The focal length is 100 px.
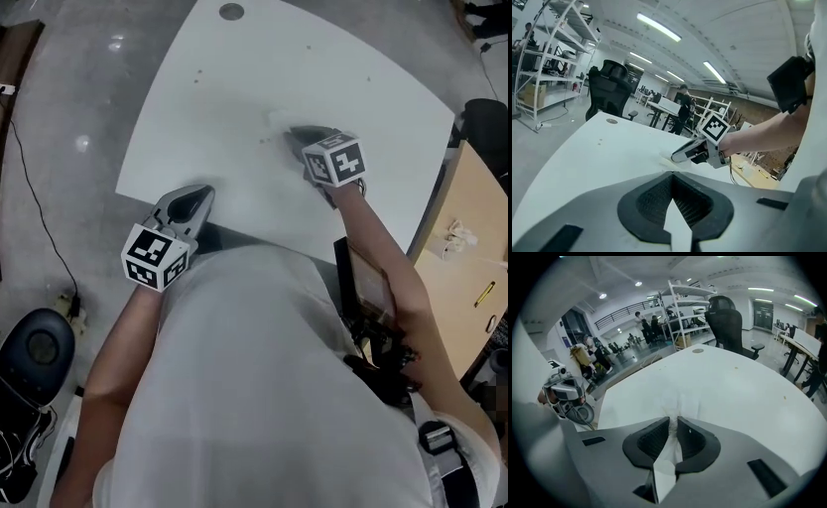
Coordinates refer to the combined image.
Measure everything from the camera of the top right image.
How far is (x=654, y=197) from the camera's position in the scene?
0.073 m

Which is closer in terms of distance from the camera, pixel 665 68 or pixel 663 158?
pixel 663 158

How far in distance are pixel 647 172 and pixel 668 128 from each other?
3450 millimetres

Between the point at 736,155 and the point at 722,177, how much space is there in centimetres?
73.3

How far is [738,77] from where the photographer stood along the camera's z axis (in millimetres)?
2807

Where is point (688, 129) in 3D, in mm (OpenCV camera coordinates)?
(858, 157, 4268)

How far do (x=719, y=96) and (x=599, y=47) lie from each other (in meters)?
6.867

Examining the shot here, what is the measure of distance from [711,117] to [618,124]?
1.355ft

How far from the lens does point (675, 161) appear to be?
0.977ft

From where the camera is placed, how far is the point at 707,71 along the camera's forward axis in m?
3.643

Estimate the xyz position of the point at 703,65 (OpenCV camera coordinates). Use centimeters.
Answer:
(131.5, -241.0, 328.5)

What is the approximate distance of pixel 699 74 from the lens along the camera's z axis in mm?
4154

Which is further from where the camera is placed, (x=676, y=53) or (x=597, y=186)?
(x=676, y=53)

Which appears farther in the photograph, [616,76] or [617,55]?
[617,55]

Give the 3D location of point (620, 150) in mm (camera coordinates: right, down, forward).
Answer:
(-157, 80, 284)

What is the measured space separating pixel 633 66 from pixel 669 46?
8.915 feet

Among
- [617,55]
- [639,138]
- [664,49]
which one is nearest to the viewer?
[639,138]

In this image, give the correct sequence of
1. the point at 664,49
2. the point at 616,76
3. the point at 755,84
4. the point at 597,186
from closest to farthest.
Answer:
the point at 597,186 < the point at 616,76 < the point at 755,84 < the point at 664,49

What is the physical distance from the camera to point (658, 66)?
15.677 ft

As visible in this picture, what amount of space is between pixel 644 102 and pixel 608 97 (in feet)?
15.640

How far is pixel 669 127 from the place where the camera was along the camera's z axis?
156.57 inches

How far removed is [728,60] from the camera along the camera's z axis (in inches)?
90.72

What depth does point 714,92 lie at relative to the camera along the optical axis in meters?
4.558
